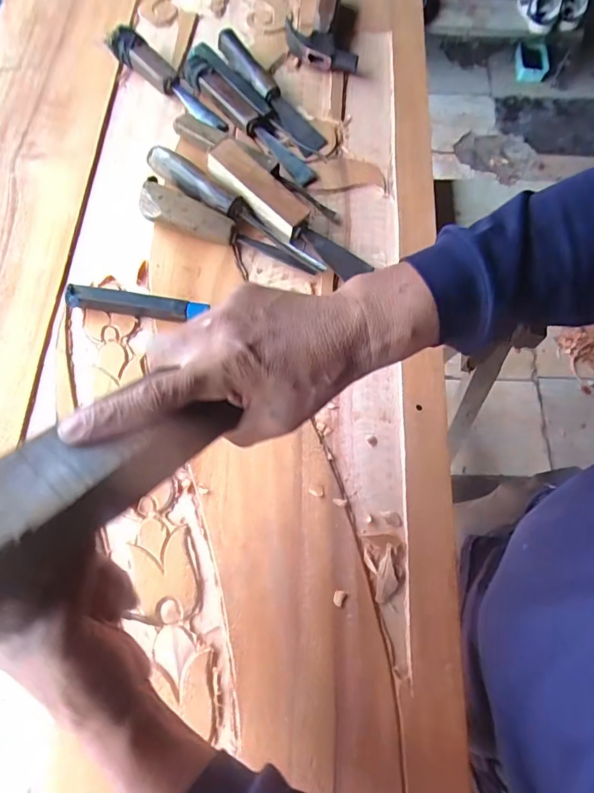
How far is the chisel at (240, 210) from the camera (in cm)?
51.8
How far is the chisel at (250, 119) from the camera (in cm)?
56.2
